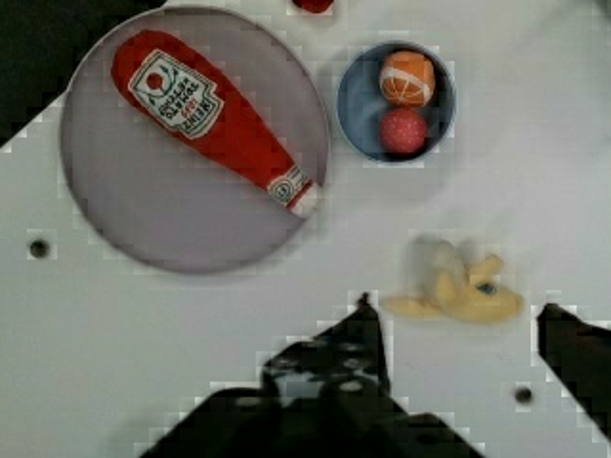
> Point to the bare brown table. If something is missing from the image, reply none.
none
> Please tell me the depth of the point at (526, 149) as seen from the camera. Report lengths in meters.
0.571 m
